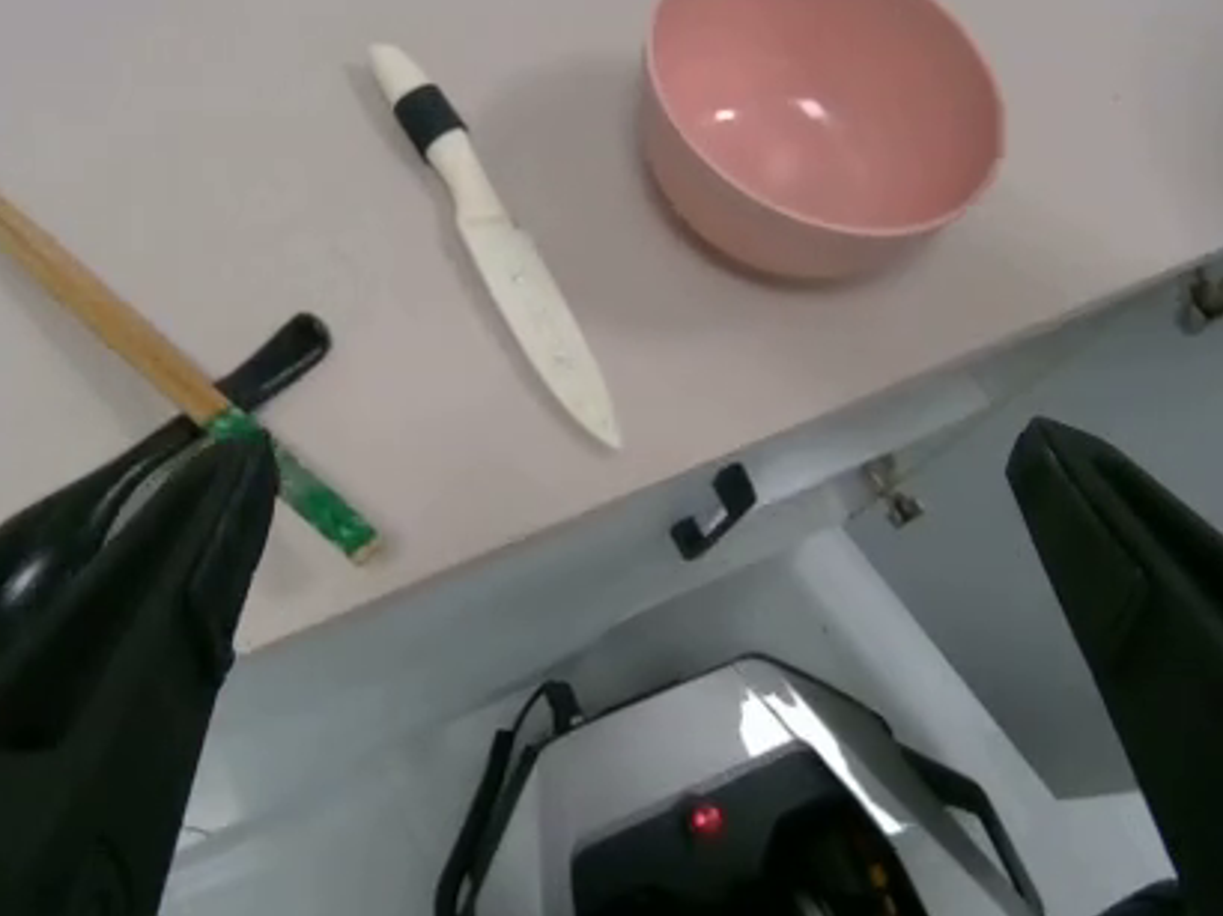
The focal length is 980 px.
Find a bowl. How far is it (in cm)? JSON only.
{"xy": [818, 99], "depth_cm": 44.2}
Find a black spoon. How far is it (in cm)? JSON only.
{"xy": [25, 562], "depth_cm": 30.7}
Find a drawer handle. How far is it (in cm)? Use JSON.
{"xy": [693, 532], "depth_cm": 51.9}
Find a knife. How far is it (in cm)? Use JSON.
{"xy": [520, 284], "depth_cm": 39.8}
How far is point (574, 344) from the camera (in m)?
0.40
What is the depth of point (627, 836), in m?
0.87
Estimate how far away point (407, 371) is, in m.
0.38
